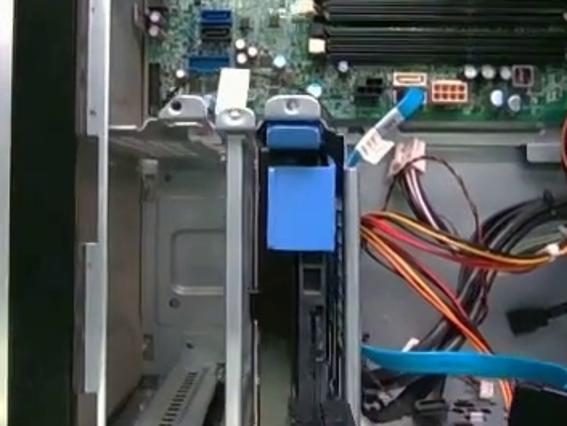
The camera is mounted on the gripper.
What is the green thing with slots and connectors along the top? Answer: It is a computer's circuit board, most likely the motherboard.
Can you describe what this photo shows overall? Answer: This is a view into an open computer case with a metal frame. A green circuit board runs along the top, a blue plastic tab sits on a dark part in the middle, and bundles of coloured wires lie on the right. A flat blue cable crosses the lower right.
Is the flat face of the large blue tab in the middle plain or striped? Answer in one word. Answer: Plain
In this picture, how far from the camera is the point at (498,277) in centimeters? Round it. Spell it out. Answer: thirty-six centimetres
